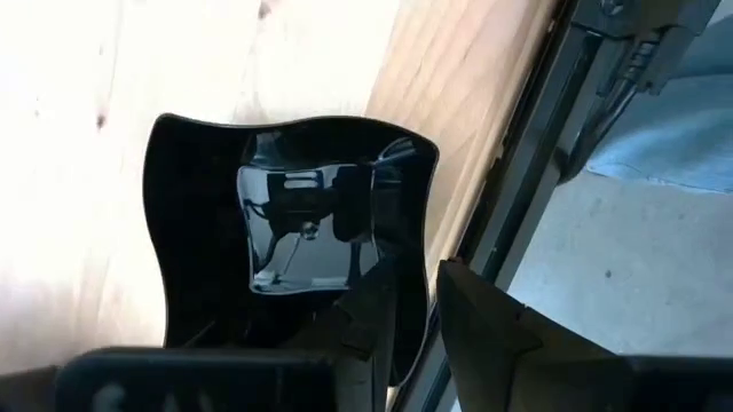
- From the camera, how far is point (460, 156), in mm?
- Seen from the camera, point (460, 156) lies at a depth of 151 millimetres.
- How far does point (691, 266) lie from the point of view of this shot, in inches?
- From the lens, point (691, 266) is about 41.1 inches away.
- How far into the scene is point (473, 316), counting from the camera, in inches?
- The distance between the lens and point (473, 316) is 2.8 inches.
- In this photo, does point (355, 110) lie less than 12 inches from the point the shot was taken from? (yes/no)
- Yes.
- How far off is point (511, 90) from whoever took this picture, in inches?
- Point (511, 90) sits 5.7 inches from the camera.
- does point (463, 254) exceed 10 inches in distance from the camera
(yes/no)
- No.
